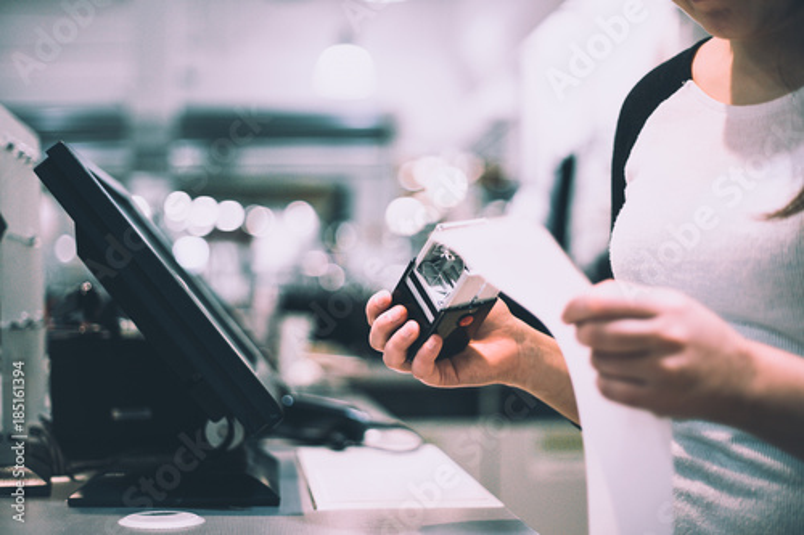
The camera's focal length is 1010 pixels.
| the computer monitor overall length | 14.1 inches |
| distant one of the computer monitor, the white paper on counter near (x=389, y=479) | the white paper on counter |
